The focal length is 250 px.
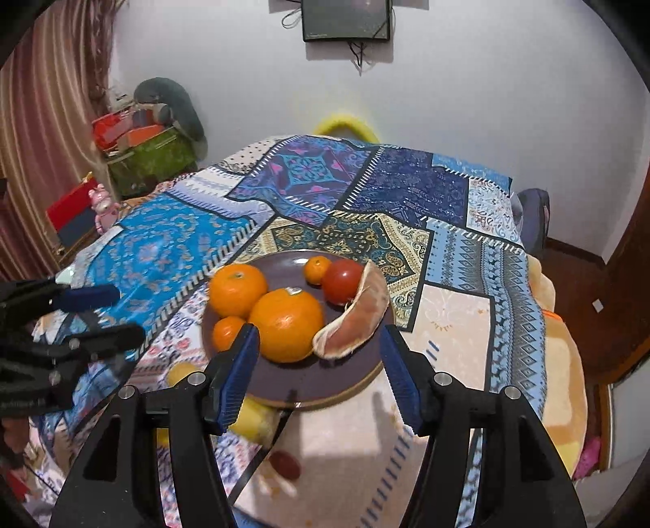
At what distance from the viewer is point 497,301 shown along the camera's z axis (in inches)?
9.81

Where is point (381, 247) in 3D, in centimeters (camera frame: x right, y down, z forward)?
(8.8, -2.9, 33.8)

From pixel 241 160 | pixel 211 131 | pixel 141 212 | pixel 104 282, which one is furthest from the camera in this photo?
pixel 211 131

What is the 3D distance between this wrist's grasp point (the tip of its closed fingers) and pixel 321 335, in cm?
6.3

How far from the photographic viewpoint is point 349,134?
113.2cm

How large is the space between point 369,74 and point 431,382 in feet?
4.172

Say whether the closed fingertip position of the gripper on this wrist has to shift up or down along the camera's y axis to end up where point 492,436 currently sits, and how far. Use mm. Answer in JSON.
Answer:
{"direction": "down", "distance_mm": 17}

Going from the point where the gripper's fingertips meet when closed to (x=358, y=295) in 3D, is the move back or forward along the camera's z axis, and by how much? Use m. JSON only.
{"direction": "forward", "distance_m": 0.088}

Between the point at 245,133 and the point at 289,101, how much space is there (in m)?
0.343

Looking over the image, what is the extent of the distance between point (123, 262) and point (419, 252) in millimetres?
435

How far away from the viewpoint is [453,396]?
0.211 ft

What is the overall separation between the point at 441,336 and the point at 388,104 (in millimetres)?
1160

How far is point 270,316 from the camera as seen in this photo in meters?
0.198

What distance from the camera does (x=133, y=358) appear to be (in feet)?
0.709

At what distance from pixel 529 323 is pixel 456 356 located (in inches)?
4.59

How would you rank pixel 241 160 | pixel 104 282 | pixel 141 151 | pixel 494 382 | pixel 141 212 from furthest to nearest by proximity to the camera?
pixel 141 151
pixel 241 160
pixel 141 212
pixel 104 282
pixel 494 382

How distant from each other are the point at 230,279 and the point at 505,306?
314mm

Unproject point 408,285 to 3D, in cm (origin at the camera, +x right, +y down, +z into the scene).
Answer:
(11.0, 2.0, 29.1)

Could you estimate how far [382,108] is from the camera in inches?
39.68

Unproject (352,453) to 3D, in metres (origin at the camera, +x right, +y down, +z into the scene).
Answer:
(0.028, 0.149, 0.162)

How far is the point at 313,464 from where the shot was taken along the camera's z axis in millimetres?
156

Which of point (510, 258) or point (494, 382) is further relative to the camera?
point (510, 258)

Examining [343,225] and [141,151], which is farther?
[141,151]

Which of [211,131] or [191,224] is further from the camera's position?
[211,131]

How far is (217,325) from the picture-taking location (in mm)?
210

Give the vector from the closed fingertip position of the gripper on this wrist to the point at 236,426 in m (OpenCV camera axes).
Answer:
(-0.063, 0.084, 0.029)

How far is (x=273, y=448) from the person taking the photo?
16.5cm
